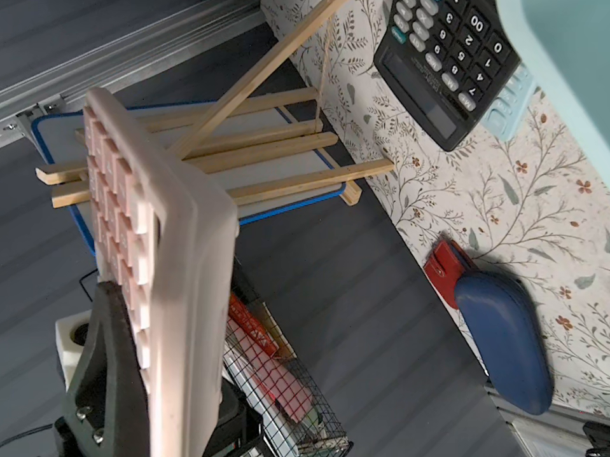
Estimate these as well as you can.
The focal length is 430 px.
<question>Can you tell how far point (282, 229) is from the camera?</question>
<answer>I'd estimate 27.1 inches.</answer>
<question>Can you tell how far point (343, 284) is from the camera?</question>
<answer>I'd estimate 27.2 inches.</answer>
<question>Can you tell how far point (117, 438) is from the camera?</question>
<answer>I'd estimate 7.8 inches.</answer>
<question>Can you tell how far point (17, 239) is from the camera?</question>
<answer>I'd estimate 24.6 inches.</answer>
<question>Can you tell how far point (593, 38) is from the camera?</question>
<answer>I'd estimate 6.4 inches.</answer>
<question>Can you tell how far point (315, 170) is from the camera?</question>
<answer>I'd estimate 22.0 inches.</answer>
